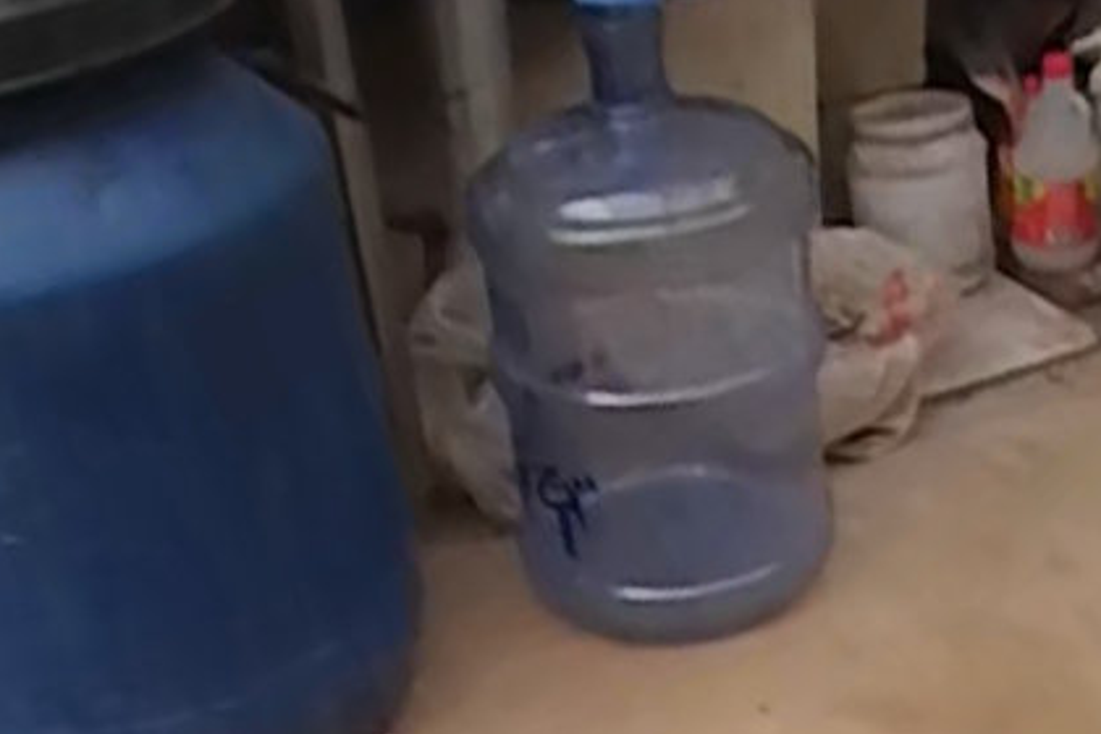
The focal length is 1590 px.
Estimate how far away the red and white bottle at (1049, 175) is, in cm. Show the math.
Endpoints: (1054, 49), (1053, 273)
Physical size ~ 22.3 cm
Size in pixels = sqrt((1054 - 1053)**2 + (273 - 49)**2) = 224 px
Distance = focal length * physical size / size in pixels = 1590 * 22.3 / 224 = 158.3 cm
